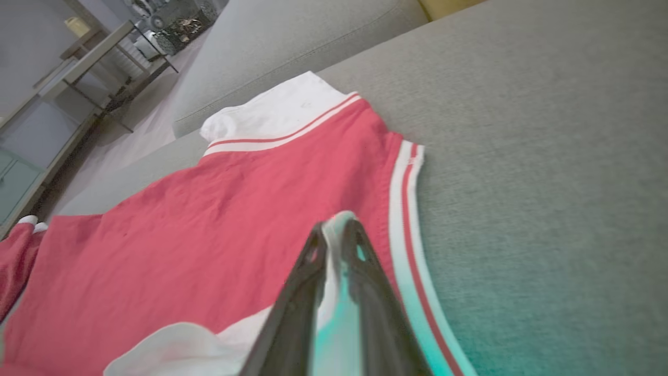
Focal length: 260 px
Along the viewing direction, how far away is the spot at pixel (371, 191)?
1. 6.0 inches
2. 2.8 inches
1
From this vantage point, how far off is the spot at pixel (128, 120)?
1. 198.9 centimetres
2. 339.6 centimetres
1
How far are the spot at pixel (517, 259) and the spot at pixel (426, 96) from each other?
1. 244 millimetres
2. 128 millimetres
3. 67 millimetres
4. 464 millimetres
2
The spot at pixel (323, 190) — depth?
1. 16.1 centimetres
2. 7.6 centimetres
1
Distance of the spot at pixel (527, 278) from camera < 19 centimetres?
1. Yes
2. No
1
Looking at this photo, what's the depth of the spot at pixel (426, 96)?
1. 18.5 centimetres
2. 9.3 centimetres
1
